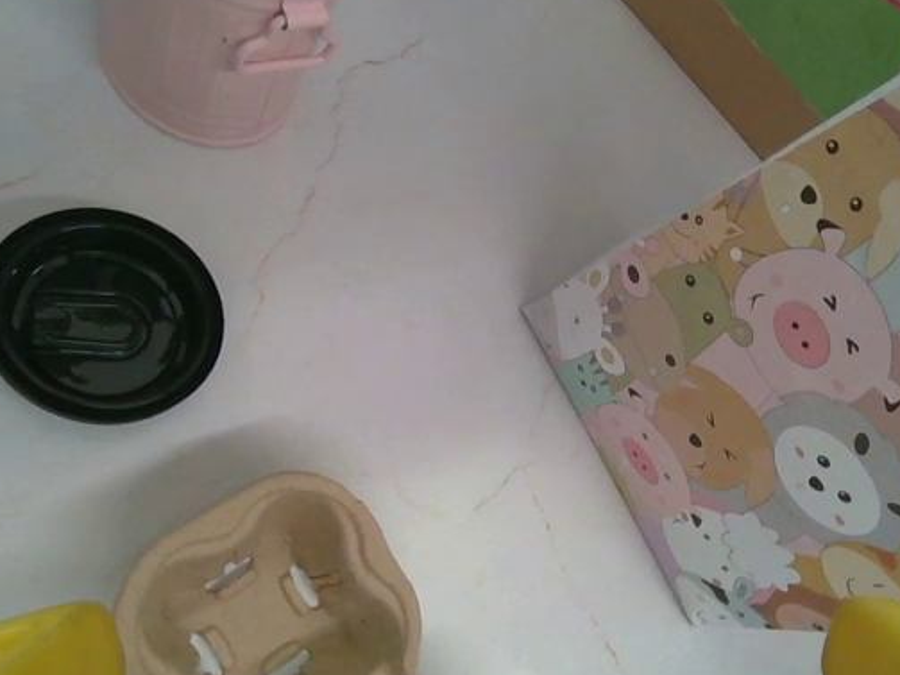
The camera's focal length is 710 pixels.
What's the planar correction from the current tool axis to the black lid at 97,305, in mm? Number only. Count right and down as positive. -154, 28
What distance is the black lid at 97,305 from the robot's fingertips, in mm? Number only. 258
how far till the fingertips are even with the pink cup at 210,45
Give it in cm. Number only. 23.6
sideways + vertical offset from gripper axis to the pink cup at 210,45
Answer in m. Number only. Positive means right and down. -0.102, -0.070
